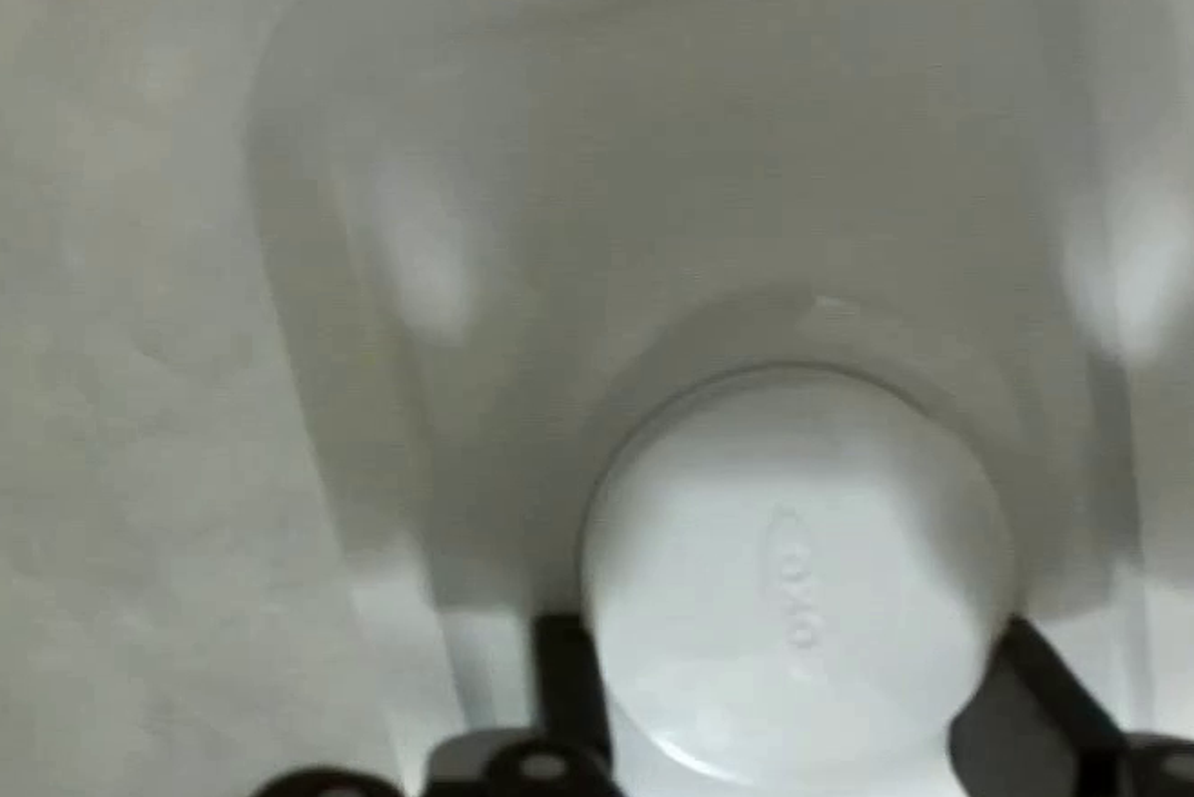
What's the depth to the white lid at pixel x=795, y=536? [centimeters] 15.7
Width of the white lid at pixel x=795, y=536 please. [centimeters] 5.1
